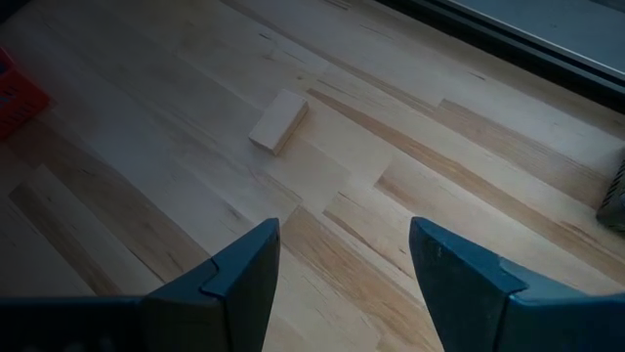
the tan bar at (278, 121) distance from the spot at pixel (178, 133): 4.3 inches.
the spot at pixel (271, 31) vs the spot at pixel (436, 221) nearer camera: The spot at pixel (436, 221).
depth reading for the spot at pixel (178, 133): 12.8 inches.
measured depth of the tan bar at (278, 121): 11.8 inches.
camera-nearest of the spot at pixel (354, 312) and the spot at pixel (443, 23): The spot at pixel (354, 312).
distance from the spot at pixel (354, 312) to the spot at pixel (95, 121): 13.0 inches.
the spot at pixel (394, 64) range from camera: 12.9 inches.
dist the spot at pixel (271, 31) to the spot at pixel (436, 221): 10.6 inches.
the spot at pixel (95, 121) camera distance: 13.4 inches.
